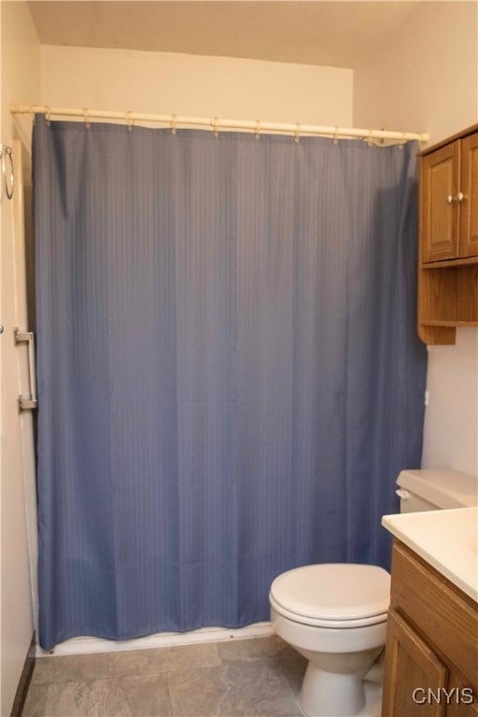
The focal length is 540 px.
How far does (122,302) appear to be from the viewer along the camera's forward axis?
1.95m

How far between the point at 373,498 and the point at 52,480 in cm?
127

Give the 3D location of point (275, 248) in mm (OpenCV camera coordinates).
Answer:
(139, -414, 2043)

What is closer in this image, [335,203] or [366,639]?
[366,639]

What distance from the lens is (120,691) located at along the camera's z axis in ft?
6.18

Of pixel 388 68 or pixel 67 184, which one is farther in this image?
pixel 388 68

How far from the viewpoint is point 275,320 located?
207 cm

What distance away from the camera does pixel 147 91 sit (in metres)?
2.42

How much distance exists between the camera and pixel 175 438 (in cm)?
204

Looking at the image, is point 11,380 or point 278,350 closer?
point 11,380

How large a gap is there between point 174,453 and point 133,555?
0.43m

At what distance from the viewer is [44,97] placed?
7.70 ft

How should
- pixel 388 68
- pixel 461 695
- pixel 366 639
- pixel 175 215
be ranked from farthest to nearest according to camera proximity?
pixel 388 68, pixel 175 215, pixel 366 639, pixel 461 695

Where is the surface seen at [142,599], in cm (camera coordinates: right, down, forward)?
(-38, 94, 210)

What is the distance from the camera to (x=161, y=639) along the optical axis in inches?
84.7

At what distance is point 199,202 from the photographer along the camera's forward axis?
1967 mm

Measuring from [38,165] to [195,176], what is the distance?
1.76 ft

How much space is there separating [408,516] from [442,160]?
1108 millimetres

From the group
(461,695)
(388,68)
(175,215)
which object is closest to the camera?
(461,695)

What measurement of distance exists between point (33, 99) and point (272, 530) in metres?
1.95

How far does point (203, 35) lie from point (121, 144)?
0.75m

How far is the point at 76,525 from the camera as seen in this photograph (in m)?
2.02

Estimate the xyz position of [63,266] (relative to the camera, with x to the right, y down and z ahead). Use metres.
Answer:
(-0.62, -0.32, 1.91)
